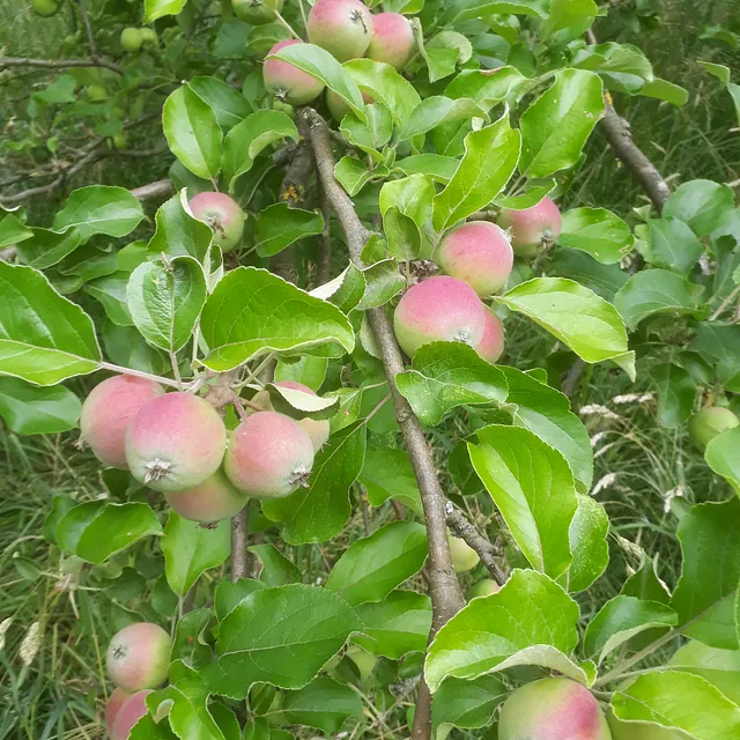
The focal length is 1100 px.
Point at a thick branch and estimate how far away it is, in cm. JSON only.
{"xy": [404, 409], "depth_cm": 52.6}
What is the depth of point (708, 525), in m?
0.48
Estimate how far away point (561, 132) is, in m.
0.63
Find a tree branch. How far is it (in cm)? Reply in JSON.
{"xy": [633, 152], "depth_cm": 87.0}
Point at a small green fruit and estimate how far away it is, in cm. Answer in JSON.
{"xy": [710, 424], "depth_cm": 75.3}
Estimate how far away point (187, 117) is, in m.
0.69
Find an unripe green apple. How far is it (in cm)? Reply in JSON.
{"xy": [139, 657], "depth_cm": 62.1}
